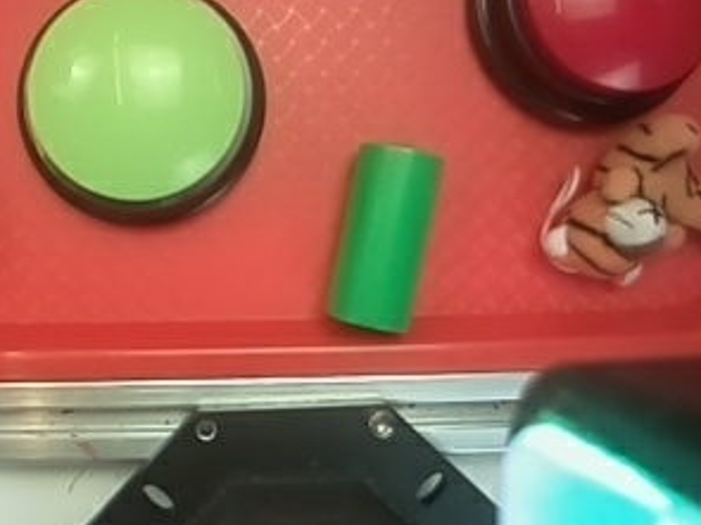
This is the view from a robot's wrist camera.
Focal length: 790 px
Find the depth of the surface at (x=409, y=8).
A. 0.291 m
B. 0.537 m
A.

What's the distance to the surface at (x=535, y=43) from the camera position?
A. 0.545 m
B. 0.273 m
B.

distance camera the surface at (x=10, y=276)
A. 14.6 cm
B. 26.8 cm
B.

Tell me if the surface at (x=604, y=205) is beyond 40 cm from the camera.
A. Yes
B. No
B.

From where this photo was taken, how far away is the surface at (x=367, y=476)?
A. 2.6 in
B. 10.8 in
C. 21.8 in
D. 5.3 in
B.

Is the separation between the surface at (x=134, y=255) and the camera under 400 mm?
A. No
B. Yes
B.

